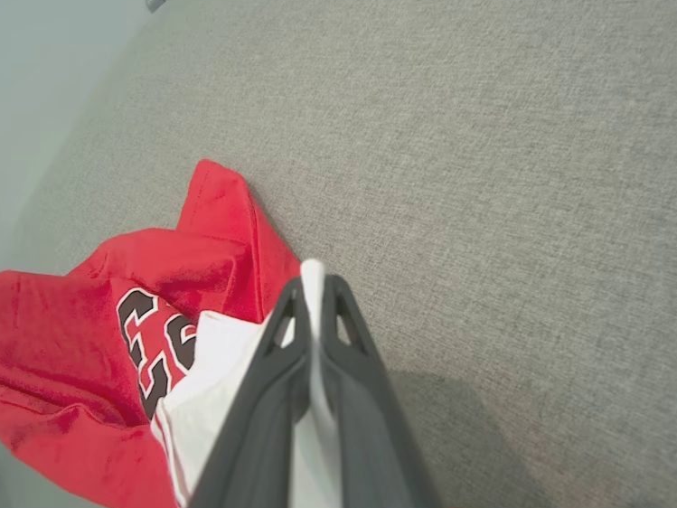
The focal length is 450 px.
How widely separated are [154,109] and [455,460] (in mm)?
379

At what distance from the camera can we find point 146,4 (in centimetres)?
89.5

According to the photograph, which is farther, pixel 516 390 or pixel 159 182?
pixel 159 182

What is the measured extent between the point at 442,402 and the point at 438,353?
1.8 centimetres

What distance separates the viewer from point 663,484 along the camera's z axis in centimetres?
13.2

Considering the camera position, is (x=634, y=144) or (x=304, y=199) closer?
(x=634, y=144)

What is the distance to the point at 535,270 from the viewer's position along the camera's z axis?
0.567 ft

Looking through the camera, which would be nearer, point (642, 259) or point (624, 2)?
point (642, 259)

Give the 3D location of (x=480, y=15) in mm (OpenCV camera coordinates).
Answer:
(76, -128, 244)

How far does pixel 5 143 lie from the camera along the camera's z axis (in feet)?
2.494

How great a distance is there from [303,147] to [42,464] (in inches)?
8.56

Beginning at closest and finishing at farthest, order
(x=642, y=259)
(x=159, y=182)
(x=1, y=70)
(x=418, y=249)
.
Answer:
(x=642, y=259)
(x=418, y=249)
(x=159, y=182)
(x=1, y=70)

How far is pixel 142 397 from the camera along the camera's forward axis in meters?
0.221

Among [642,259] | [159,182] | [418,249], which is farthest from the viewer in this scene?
[159,182]

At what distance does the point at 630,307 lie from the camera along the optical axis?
153mm

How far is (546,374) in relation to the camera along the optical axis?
0.516 ft

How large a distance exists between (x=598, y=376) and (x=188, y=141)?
305mm

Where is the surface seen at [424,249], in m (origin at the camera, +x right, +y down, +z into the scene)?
(0.037, -0.002, 0.199)

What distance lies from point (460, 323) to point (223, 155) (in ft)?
0.672

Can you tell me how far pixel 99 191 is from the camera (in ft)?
1.294

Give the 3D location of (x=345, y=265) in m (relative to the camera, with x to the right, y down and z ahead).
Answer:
(0.003, 0.006, 0.216)

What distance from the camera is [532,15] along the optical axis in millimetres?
228

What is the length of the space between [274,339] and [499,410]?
10.8cm
